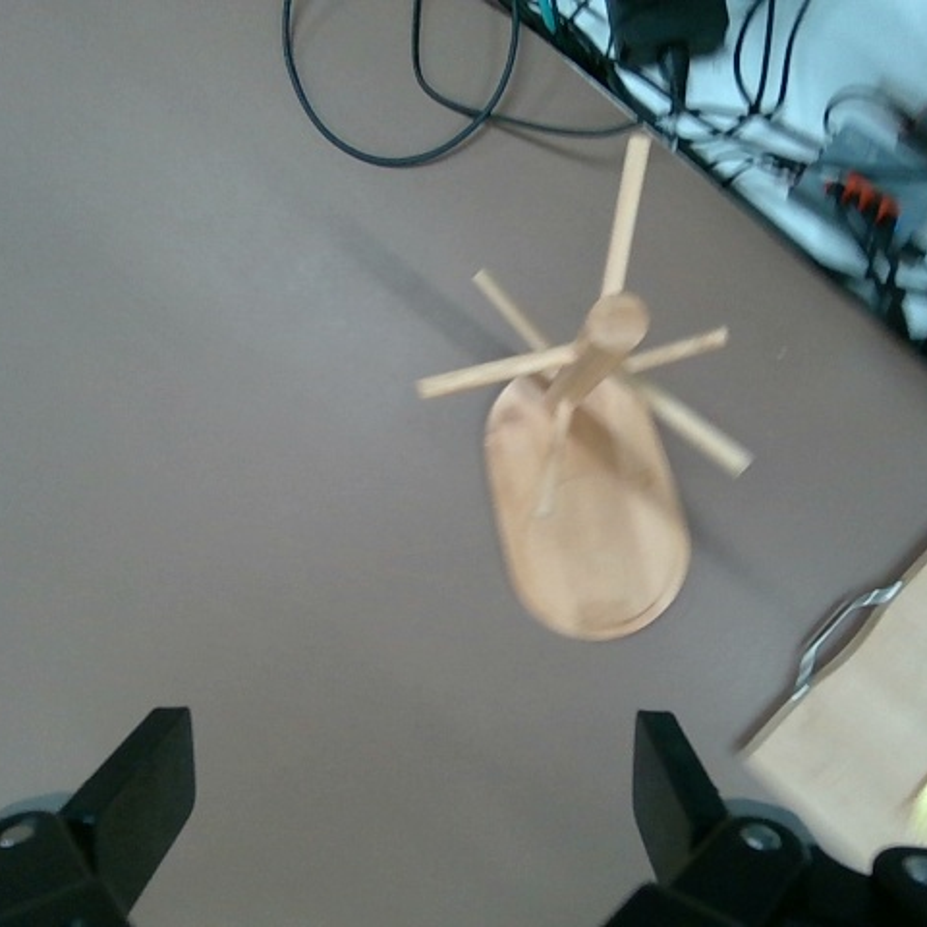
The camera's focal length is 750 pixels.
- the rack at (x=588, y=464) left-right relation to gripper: right
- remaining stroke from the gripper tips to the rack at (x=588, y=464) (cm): 42
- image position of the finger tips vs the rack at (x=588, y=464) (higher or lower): lower
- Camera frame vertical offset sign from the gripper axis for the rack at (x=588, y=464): up
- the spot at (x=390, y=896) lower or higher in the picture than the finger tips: lower
